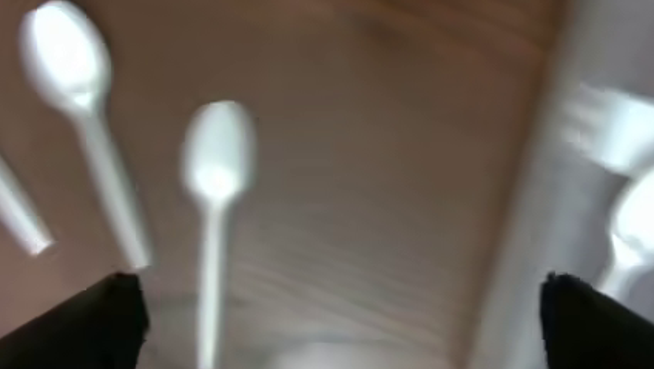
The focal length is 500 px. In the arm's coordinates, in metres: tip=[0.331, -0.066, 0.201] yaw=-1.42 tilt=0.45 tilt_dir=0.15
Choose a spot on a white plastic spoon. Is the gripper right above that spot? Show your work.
White plastic spoon: at (218, 156)
Spot straight below the gripper: (333, 177)
Gap right in the picture: about -0.071 m
Gap up in the picture: about 0.012 m
Picture right, in the arm's axes = (cos(yaw), sin(yaw)) = (cos(-1.42), sin(-1.42)) = (0.150, -0.989)
Picture up, in the arm's axes = (-sin(yaw), cos(yaw)) = (0.989, 0.150)
Move = gap right * picture right + gap up * picture up = -0.071 * (0.150, -0.989) + 0.012 * (0.989, 0.150) = (0.001, 0.072) m
Target = tip + move = (0.331, -0.066) + (0.001, 0.072) = (0.332, 0.006) m
Length of the move = sqrt(0.001^2 + 0.072^2) = 0.072 m
Lined up (within 0.02 m)? 0.072 >= 0.02, so no
